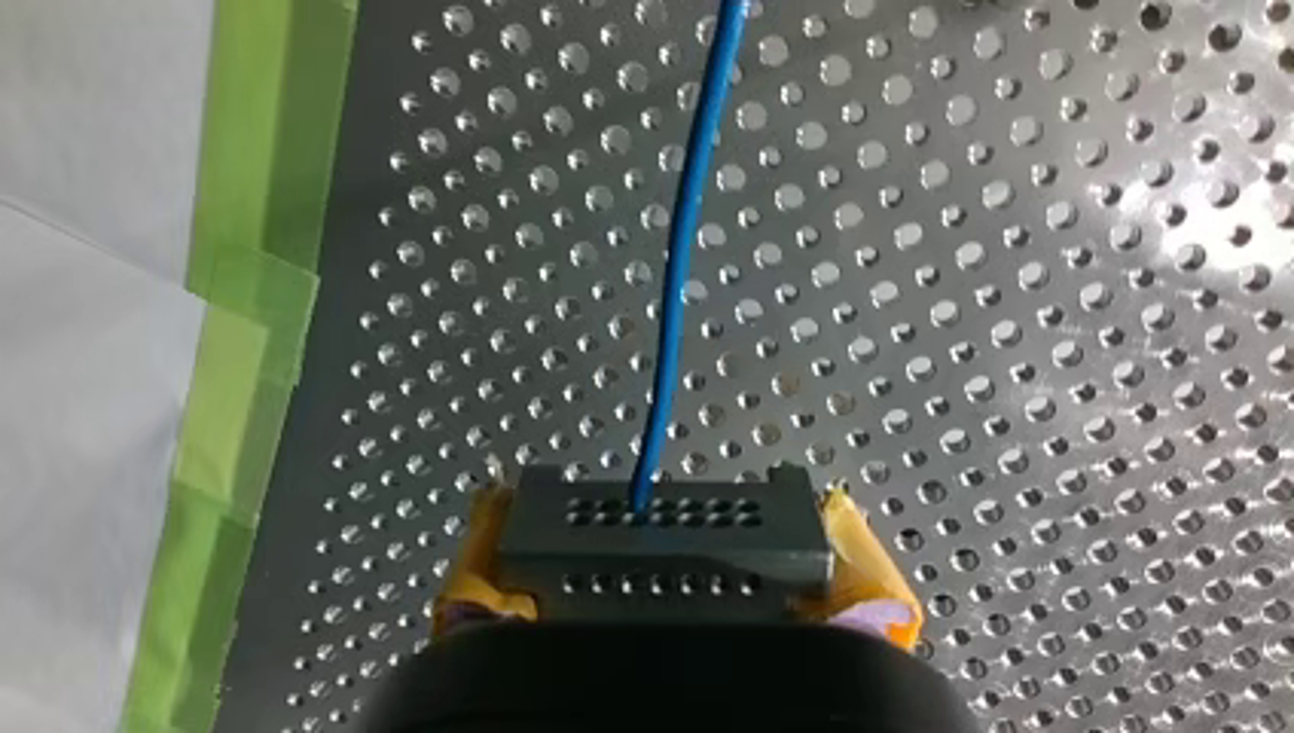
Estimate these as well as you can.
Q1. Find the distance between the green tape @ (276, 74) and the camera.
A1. It's roughly 31.6cm from the lens.

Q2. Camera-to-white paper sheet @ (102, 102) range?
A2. The camera is 33.3cm from the white paper sheet @ (102, 102).

